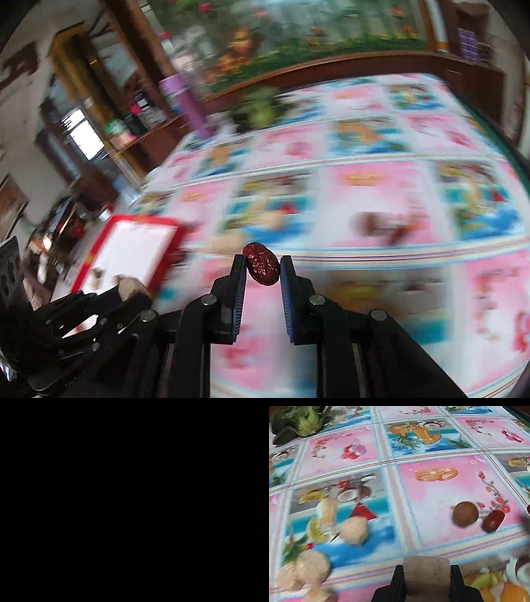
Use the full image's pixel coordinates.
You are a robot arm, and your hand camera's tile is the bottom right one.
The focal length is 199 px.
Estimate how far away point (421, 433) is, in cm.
31.2
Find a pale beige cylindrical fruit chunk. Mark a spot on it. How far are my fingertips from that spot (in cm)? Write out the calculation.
Where the fingertips would meet: pixel (425, 573), depth ~ 13.1 cm
Pale beige cylindrical fruit chunk: pixel (426, 572), depth ~ 10.5 cm
Ahead = object depth - fingertip depth = 10.5 - 13.1 = -2.6 cm
Right of the fingertips ~ 0.1 cm
Down from the fingertips ~ -0.7 cm
Distance = sqrt(ahead**2 + right**2 + down**2) = sqrt((-2.6)**2 + 0.1**2 + (-0.7)**2) = 2.7 cm
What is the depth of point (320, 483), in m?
0.227
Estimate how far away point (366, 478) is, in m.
0.232
